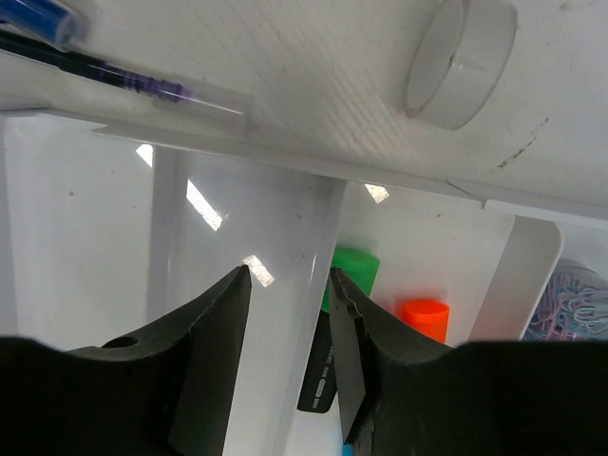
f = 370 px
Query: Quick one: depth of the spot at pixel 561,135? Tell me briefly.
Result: It's roughly 7.4 in from the lens.
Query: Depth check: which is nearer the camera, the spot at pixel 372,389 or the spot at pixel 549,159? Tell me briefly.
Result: It's the spot at pixel 372,389.
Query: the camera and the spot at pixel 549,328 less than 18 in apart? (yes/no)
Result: Yes
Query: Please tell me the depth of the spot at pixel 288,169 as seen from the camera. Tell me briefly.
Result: That's 7.4 in.
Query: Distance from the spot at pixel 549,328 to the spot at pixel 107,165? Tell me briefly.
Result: Approximately 9.2 in.
